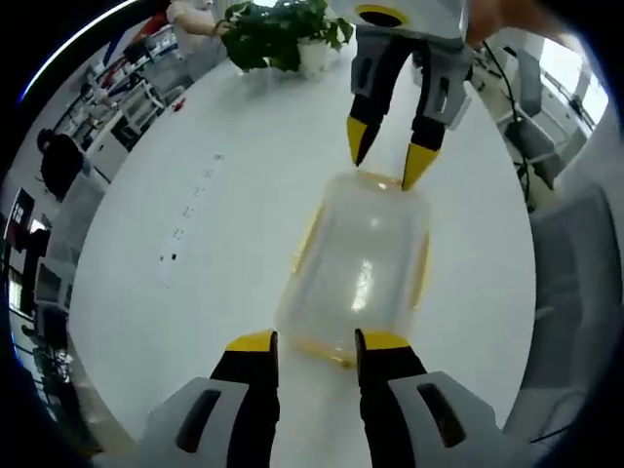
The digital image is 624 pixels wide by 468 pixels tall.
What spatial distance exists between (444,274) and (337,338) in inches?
5.88

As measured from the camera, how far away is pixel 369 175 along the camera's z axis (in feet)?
0.949

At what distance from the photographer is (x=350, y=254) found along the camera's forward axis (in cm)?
24.5

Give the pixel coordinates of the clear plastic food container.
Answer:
[360, 264]

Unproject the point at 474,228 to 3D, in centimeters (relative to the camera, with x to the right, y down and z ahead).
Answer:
(22.4, -0.8, 23.3)

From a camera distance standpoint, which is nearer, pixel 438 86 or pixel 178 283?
pixel 438 86

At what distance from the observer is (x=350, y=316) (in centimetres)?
21.6

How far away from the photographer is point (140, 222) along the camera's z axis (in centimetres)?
32.8

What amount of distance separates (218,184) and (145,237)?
0.639 feet

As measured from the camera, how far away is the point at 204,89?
0.585 m

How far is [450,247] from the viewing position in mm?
230

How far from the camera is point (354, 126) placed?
6.43 inches

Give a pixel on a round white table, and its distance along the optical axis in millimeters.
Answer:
(234,195), 308 millimeters

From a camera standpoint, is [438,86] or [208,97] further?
[208,97]

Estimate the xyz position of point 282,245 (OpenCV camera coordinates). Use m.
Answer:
(-0.044, 0.013, 0.261)

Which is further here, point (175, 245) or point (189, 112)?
point (189, 112)

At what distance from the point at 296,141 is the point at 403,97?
28.5 cm

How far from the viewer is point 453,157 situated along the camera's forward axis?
11.28 inches

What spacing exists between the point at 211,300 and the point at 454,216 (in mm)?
355
